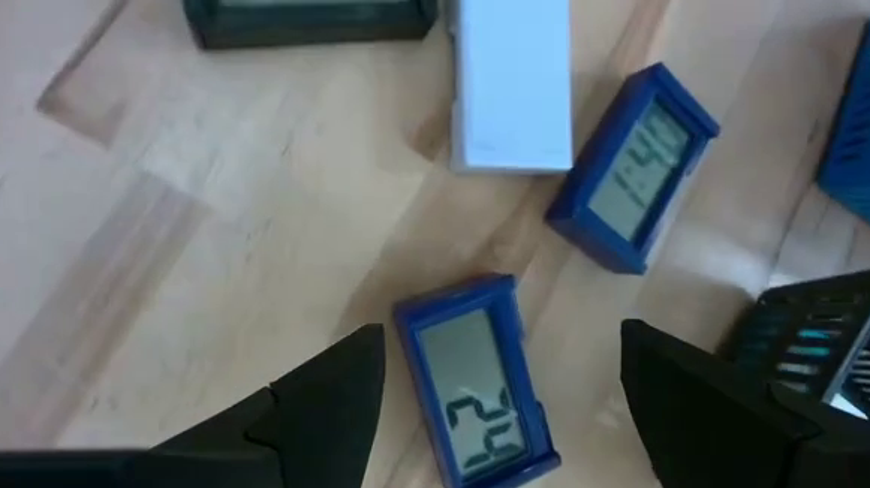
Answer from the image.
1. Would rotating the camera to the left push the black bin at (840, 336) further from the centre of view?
yes
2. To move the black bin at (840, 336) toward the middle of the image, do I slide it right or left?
left
